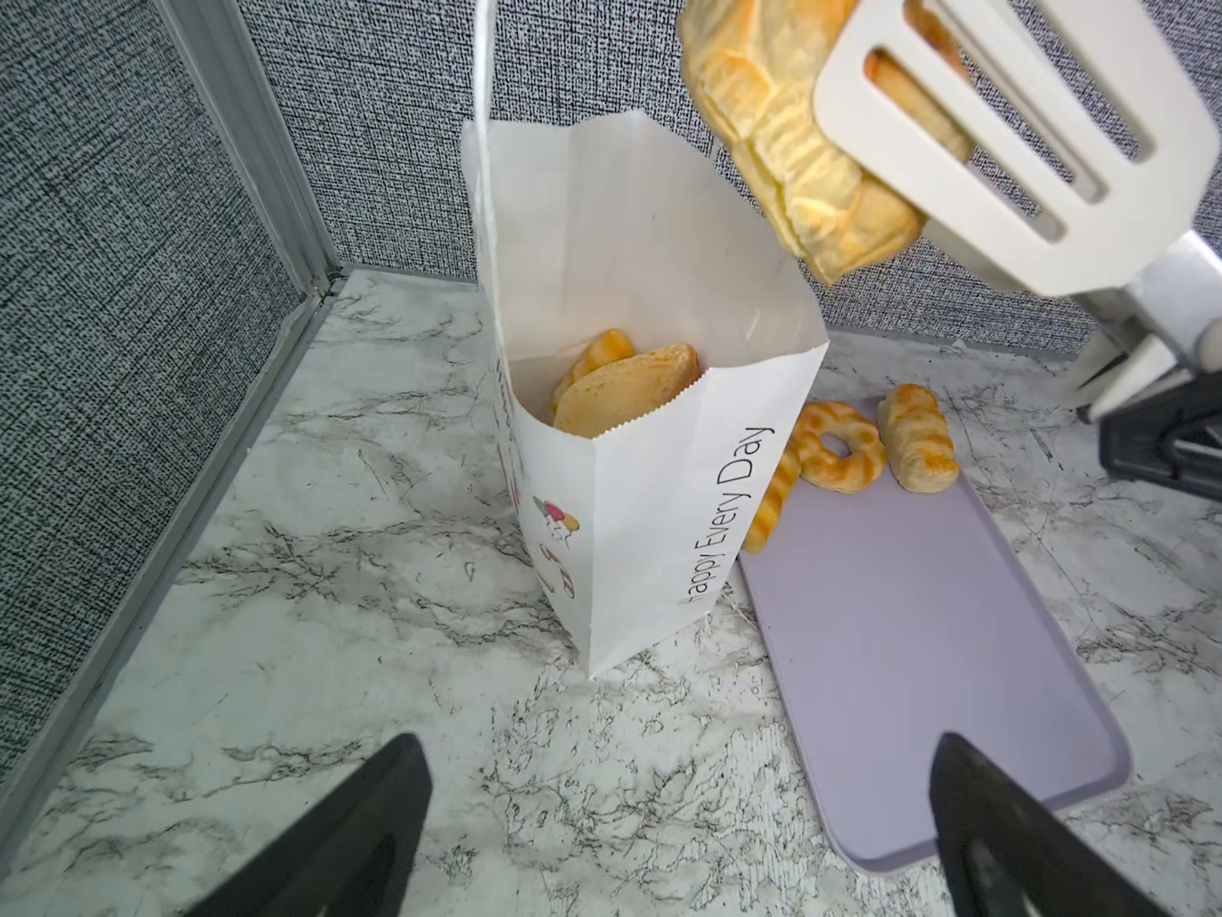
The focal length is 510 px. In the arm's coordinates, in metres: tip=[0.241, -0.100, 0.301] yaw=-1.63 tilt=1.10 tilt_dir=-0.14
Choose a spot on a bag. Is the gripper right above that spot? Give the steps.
Bag: at (618, 237)
Spot straight below the gripper: (596, 842)
Error right in the picture ≈ -0.018 m (as if seen from straight overhead; perspective puts the point's pixel right of the landing spot)
Error up in the picture ≈ 0.317 m
Picture right, in the arm's axes = (cos(yaw), sin(yaw)) = (cos(-1.63), sin(-1.63)) = (-0.059, -0.998)
Picture up, in the arm's axes = (-sin(yaw), cos(yaw)) = (0.998, -0.059)
Move = error right × picture right + error up × picture up = -0.018 × (-0.059, -0.998) + 0.317 × (0.998, -0.059) = (0.317, -0.001) m
Target = tip + move = (0.241, -0.100) + (0.317, -0.001) = (0.558, -0.101) m
Distance to move = √(0.317² + (-0.001)²) = 0.317 m
Lined up (within 0.02 m)? 0.317 ≥ 0.02, so no
